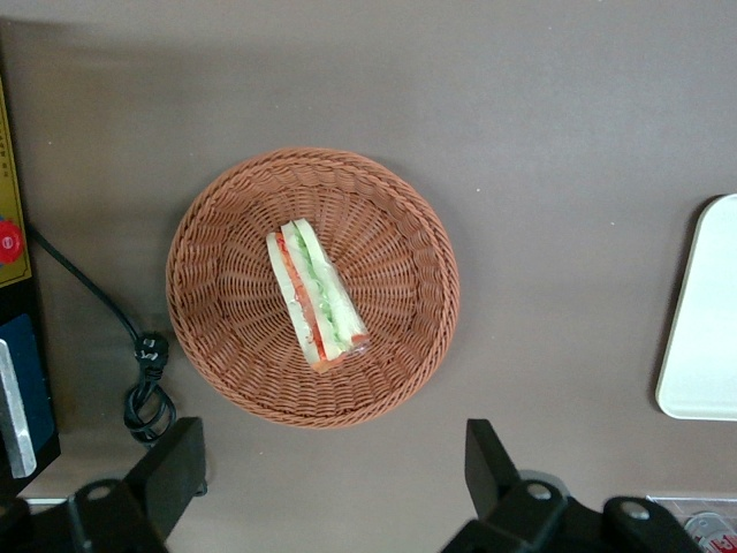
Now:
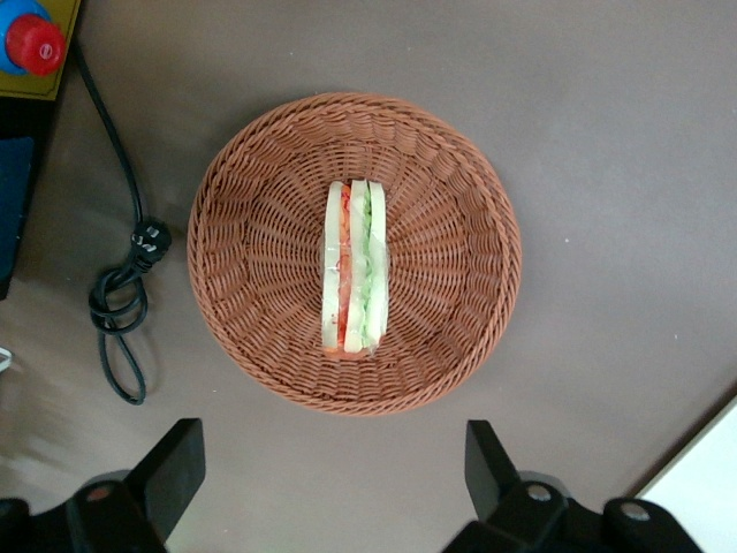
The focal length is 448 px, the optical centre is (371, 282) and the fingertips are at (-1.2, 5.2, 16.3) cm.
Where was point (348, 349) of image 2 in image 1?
[330, 358]
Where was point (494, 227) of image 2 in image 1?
[406, 208]
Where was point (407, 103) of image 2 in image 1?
[289, 148]
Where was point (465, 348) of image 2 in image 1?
[437, 315]
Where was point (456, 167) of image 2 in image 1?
[353, 177]
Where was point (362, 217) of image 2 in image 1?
[299, 251]
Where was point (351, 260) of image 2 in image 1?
[305, 288]
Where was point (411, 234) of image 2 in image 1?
[349, 246]
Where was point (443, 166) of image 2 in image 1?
[345, 181]
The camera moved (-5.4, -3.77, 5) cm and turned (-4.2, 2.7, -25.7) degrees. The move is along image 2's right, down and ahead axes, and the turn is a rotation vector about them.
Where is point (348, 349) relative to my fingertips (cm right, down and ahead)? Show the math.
Same point in image 1: (330, 358)
Lens distortion: small
Corrected for the turn = (330, 358) rotated by (4.2, -2.7, 25.7) degrees = (288, 296)
Shift in x = 288 - 348 = -60 px
Pixels from centre = 288 - 371 = -83 px
Depth = (focal length × move right - pixels from centre × move ahead) / shift = (448 × (-5.4) - (-83) × 5) / (-60) = (-2419.2 - (-415)) / (-60) = -2004.2 / (-60) = 33.4 cm
Right of the camera = (x - centre x) × depth / focal length = (348 - 371) × 33.4 / 448 = -1.7 cm
Down from the camera = (y - centre y) × depth / focal length = (349 - 282) × 33.4 / 448 = 5.0 cm
Offset = (right, down, depth) - fingertips = (-1.7, 5.0, 33.4) - (-1.2, 5.2, 16.3) = (-0.5, -0.2, 17.1) cm
If I closed now, would that point be between the fingertips? no
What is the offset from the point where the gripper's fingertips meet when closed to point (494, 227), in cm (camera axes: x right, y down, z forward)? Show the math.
Same point in image 1: (406, 208)
Lens distortion: small
Corrected for the turn = (406, 208) rotated by (4.2, -2.7, 25.7) degrees = (422, 193)
Shift in x = 422 - 494 = -72 px
Pixels from centre = 422 - 371 = 51 px
Depth = (focal length × move right - pixels from centre × move ahead) / shift = (448 × (-5.4) - 51 × 5) / (-72) = (-2419.2 - 255) / (-72) = -2674.2 / (-72) = 37.1 cm
Right of the camera = (x - centre x) × depth / focal length = (494 - 371) × 37.1 / 448 = 10.2 cm
Down from the camera = (y - centre y) × depth / focal length = (227 - 282) × 37.1 / 448 = -4.6 cm
Offset = (right, down, depth) - fingertips = (10.2, -4.6, 37.1) - (-1.2, 5.2, 16.3) = (11.4, -9.8, 20.8) cm
If I closed now, would that point be between the fingertips? no
